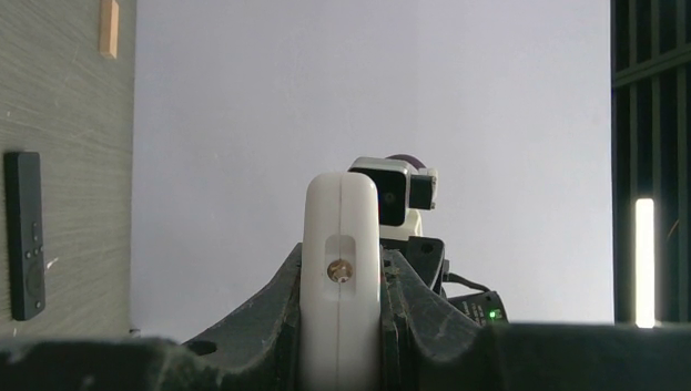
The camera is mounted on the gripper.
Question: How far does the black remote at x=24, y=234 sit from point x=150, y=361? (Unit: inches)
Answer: 18.6in

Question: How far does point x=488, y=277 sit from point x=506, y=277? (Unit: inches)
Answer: 1.4in

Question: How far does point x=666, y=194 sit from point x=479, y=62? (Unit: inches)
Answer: 74.6in

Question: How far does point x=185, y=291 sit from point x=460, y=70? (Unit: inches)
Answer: 25.5in

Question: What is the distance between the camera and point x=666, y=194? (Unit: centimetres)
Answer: 227.1cm

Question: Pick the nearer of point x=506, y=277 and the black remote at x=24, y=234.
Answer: The black remote at x=24, y=234

